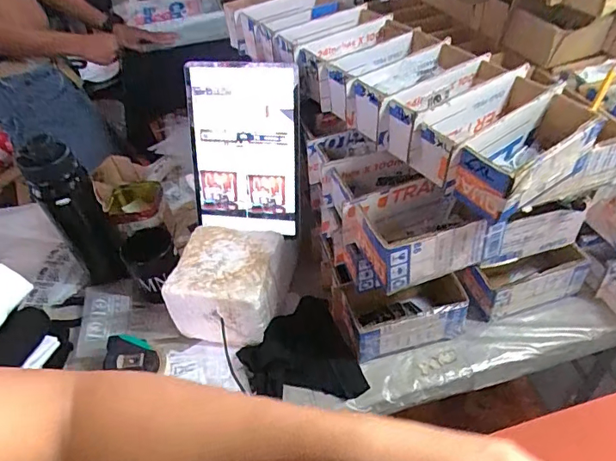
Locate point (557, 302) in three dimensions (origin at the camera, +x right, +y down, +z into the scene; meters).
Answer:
(0.371, 0.107, 0.704)

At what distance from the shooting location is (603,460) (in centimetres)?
41.6

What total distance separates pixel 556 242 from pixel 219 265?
0.481 metres

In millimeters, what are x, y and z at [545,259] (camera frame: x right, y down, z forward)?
(360, 44, 720)

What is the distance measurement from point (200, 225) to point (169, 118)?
0.662m

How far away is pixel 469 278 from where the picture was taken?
0.701 meters

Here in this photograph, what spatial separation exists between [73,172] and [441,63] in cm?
54.9

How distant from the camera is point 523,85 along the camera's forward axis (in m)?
0.600

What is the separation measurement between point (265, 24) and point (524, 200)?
52.1 centimetres

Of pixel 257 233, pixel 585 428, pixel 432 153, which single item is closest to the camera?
pixel 585 428

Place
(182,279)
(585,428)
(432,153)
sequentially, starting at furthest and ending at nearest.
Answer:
(182,279), (432,153), (585,428)

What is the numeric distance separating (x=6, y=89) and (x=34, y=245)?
0.623m

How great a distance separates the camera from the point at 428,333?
654mm

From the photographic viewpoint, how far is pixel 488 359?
65.2cm

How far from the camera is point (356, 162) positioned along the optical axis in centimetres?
62.6

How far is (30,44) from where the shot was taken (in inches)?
48.88

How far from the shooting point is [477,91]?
55.4 cm

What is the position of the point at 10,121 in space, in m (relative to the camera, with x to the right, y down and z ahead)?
(-0.833, -0.305, 1.358)

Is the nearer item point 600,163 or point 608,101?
point 600,163

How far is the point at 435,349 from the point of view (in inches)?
26.54

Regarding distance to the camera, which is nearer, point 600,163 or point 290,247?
point 600,163

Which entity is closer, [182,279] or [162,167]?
[182,279]

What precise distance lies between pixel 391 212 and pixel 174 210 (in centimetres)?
53.1
